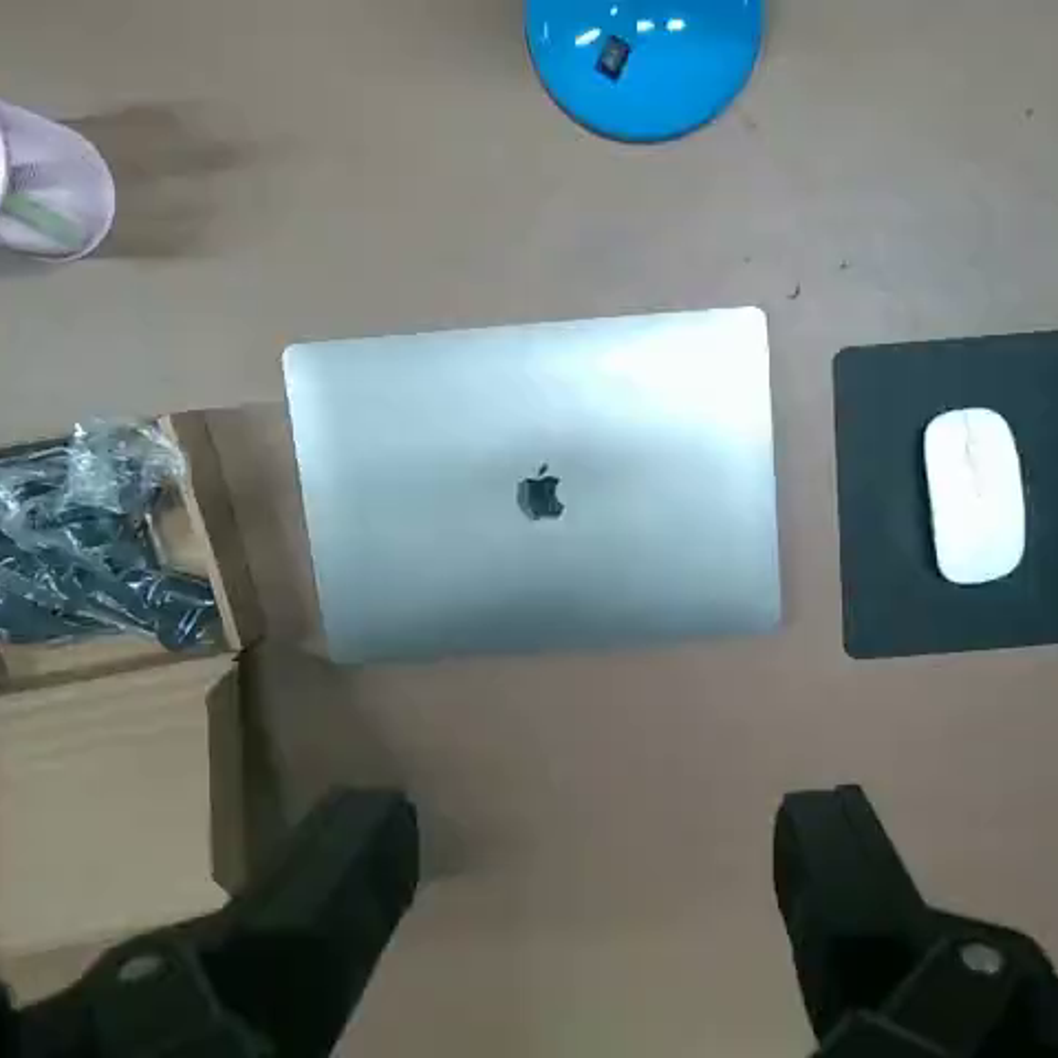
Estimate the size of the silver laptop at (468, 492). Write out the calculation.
Real size: about 30.5 cm
Edge pixels: (304, 506), (772, 469)
Size in the image = sqrt((772 - 304)^2 + (506 - 469)^2) = 469 px
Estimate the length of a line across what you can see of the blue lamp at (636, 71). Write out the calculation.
Real size: about 12.5 cm
Edge pixels: (538, 71), (750, 71)
Size in the image = 750 - 538 = 212 px
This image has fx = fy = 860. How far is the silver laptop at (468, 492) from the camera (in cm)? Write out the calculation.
Depth = focal length * real size / size in the image = 860 * 30.5 / 469 = 55.9 cm
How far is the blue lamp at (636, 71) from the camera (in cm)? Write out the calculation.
Depth = focal length * real size / size in the image = 860 * 12.5 / 212 = 50.7 cm
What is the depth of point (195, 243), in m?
0.527
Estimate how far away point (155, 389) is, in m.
0.543
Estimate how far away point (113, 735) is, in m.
0.543
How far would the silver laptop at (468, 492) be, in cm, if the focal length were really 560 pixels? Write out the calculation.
Depth = focal length * real size / size in the image = 560 * 30.5 / 469 = 36.4 cm
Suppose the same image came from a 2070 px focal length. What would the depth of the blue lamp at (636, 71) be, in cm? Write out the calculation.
Depth = focal length * real size / size in the image = 2070 * 12.5 / 212 = 122.1 cm
